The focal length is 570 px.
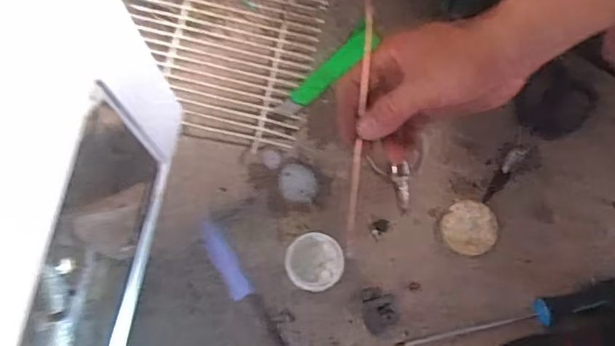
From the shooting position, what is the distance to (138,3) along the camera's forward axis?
640 mm

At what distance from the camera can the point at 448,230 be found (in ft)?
1.935

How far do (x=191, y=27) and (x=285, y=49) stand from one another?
0.109m

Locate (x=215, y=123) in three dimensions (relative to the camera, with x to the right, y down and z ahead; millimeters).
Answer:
(-101, -54, 619)

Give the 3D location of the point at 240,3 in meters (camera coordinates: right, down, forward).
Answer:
(-0.077, -0.194, 0.649)

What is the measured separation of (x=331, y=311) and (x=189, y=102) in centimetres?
27.1

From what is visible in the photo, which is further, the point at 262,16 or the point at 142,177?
the point at 262,16

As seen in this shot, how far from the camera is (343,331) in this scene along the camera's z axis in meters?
0.573

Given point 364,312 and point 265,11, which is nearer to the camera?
point 364,312

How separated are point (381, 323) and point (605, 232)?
257 mm

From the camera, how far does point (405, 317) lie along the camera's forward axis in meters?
0.571

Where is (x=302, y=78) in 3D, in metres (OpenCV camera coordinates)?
(-0.006, -0.107, 0.643)

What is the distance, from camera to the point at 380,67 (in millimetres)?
423

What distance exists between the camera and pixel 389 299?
0.576 metres

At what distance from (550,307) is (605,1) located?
1.018 ft

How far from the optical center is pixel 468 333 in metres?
0.569

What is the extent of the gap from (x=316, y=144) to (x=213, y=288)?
0.190 metres

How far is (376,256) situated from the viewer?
59.1cm

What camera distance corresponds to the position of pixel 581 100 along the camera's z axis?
62.4cm

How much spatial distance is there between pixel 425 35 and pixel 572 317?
1.058ft
